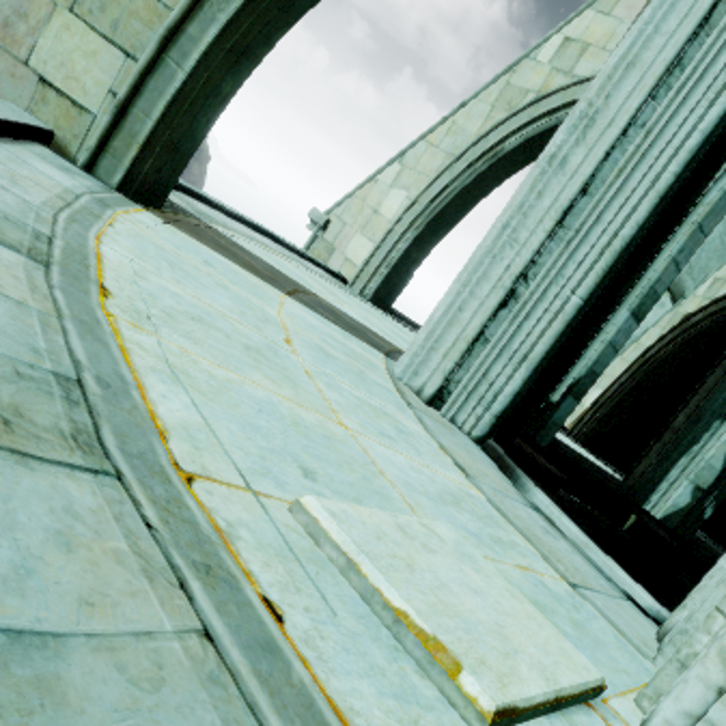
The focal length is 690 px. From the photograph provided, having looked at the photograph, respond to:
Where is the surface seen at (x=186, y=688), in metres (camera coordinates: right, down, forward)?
(-0.27, 0.51, 1.04)

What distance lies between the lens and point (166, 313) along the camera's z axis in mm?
3009

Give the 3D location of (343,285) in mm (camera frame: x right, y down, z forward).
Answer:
(-226, -1064, 10638)

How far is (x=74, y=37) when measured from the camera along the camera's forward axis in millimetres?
4960

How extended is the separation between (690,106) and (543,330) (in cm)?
174

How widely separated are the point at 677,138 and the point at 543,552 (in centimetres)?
312

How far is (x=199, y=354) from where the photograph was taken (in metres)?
2.75

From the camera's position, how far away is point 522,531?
337 cm

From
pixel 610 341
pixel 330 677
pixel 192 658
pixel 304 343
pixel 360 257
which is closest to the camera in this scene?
pixel 192 658

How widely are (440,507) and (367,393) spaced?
4.57ft

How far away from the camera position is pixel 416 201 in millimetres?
10674

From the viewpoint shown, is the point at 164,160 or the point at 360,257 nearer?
the point at 164,160

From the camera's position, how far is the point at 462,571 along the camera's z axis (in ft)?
6.69

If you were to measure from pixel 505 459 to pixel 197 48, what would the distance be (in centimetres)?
331

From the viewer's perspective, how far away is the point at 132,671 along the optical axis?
101 centimetres

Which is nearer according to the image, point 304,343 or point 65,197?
point 65,197

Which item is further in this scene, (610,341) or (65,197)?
(610,341)

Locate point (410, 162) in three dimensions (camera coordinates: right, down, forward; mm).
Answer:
(790, -2922, 11048)

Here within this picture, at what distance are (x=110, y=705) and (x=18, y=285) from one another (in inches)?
64.4

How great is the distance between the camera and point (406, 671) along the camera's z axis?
145cm

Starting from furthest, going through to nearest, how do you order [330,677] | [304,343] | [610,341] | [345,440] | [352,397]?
[610,341], [304,343], [352,397], [345,440], [330,677]

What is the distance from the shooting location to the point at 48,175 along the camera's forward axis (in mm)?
4108

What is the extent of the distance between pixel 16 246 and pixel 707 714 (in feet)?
8.79
